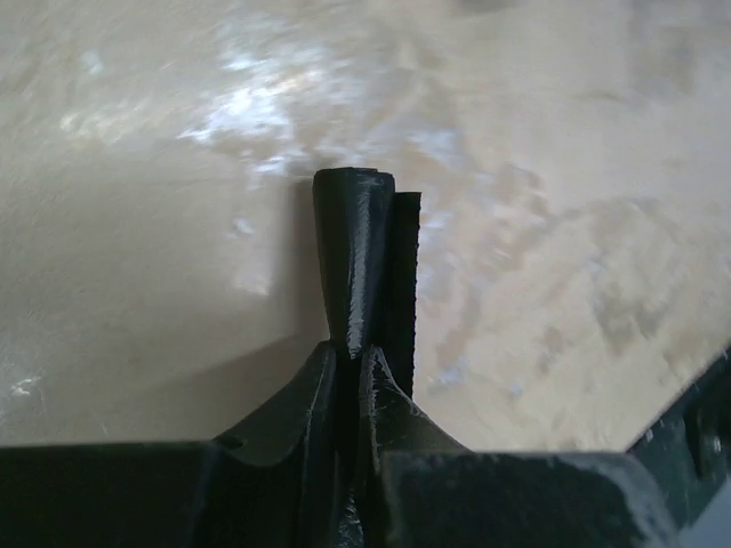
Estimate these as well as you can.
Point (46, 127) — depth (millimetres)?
112mm
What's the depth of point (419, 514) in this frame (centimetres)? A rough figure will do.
3cm
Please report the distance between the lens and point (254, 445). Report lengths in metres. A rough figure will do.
0.07m
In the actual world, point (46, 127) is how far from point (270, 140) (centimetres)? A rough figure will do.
6cm
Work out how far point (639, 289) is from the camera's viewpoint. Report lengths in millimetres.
282mm
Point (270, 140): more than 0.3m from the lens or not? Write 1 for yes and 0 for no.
0
